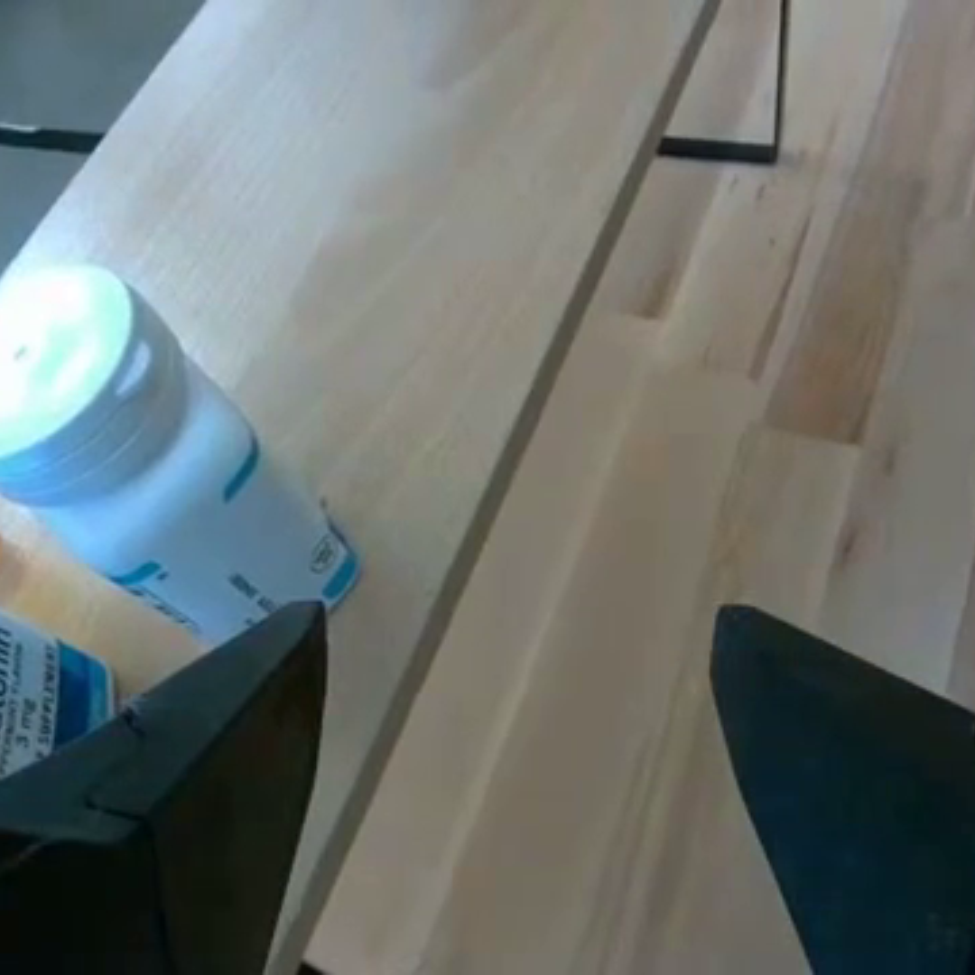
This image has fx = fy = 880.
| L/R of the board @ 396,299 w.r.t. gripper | left |
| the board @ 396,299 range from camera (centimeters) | 23.5 |
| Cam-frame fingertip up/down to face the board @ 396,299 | up |
